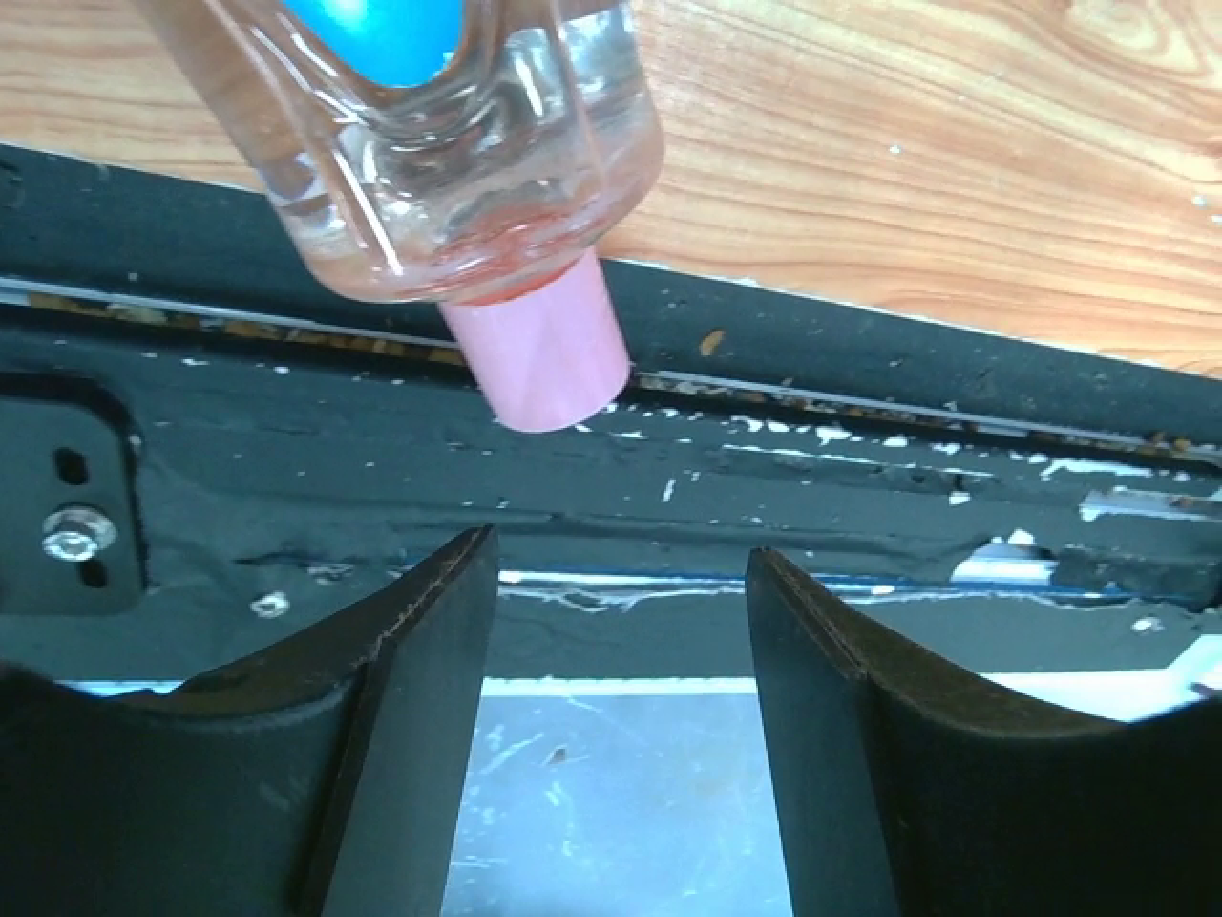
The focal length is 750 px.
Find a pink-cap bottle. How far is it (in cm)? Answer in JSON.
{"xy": [447, 151], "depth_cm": 10.4}
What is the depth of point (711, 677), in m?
0.288
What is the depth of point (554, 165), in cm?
10.9
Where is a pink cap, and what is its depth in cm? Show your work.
Pixel: (545, 352)
Edge pixels: (476, 376), (617, 323)
Apparent span = sqrt((617 - 476)^2 + (376 - 323)^2) = 151 px
Physical span ≈ 2.8 cm
Distance = focal length * physical span / apparent span = 750 * 2.8 / 151 = 13.9 cm
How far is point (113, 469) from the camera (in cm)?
17.1
